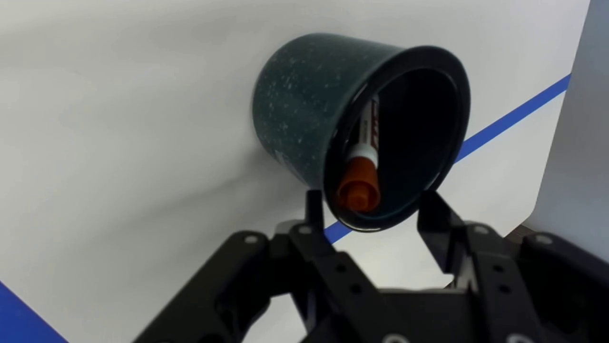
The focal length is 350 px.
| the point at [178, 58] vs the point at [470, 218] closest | point at [178, 58] |
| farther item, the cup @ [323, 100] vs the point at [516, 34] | point at [516, 34] |
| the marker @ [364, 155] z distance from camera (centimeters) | 17 |
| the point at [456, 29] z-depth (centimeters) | 30 |
